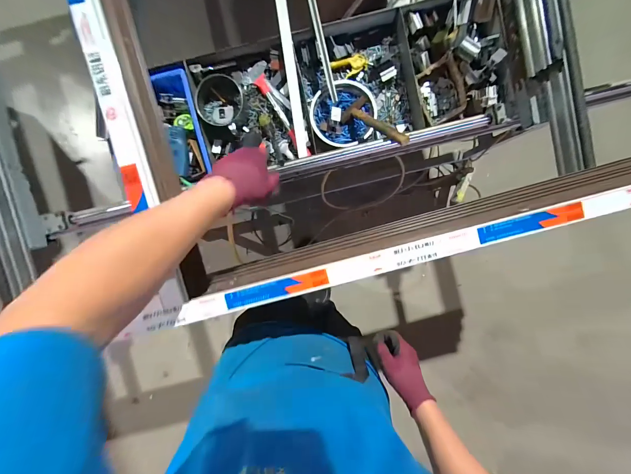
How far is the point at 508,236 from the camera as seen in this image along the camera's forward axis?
39.4 cm

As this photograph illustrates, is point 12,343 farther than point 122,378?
No

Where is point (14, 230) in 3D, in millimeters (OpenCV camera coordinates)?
(-703, -14, 633)

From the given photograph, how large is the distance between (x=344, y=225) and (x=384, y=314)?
20.29 inches

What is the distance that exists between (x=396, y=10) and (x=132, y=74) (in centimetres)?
81.4

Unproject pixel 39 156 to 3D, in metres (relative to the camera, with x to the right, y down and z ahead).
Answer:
(-1.447, -0.419, 1.419)

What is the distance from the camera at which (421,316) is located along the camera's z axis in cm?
141.5

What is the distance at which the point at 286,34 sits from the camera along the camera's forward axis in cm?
82.1

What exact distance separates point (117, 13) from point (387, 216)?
1.174m

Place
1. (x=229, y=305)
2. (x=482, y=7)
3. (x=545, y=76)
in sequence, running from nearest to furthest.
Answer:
(x=229, y=305) → (x=545, y=76) → (x=482, y=7)

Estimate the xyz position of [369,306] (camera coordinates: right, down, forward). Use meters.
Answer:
(0.284, 0.367, 1.422)

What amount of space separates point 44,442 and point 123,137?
0.359 meters

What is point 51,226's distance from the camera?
2.295ft

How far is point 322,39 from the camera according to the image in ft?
2.655

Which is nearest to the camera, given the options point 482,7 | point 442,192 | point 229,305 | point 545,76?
point 229,305

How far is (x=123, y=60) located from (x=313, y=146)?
0.545 meters

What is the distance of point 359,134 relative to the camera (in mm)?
886

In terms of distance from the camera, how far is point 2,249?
1.996 ft

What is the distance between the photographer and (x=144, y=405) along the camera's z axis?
56.65 inches

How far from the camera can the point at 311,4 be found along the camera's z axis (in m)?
0.800

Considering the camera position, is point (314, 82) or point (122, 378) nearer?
point (314, 82)

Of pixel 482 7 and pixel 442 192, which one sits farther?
pixel 442 192

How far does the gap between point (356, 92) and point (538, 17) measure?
1.484 ft
